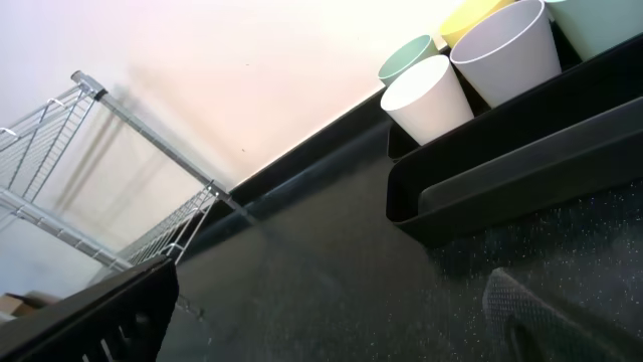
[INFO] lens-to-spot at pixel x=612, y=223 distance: 19.7 cm
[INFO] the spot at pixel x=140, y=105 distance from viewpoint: 61.6 cm
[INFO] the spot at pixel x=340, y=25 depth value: 46.4 cm
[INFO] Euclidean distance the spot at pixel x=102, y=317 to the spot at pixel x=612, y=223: 26.0 cm
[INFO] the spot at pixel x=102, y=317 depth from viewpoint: 6.8 cm
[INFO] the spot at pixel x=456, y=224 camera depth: 26.6 cm
